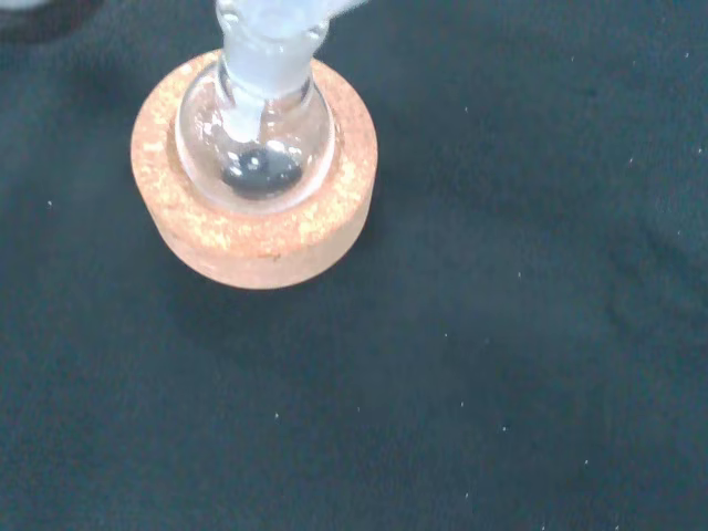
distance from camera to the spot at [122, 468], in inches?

The spot at [122, 468] sits about 8.1 in away.

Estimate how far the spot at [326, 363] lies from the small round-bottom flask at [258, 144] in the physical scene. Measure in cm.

7.9 cm

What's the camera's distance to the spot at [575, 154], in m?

Roughly 0.265 m.

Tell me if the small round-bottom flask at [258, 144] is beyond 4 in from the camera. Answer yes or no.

yes

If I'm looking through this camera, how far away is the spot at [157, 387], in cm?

Depth: 21.5 cm.

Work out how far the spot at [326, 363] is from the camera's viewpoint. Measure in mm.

223 mm.

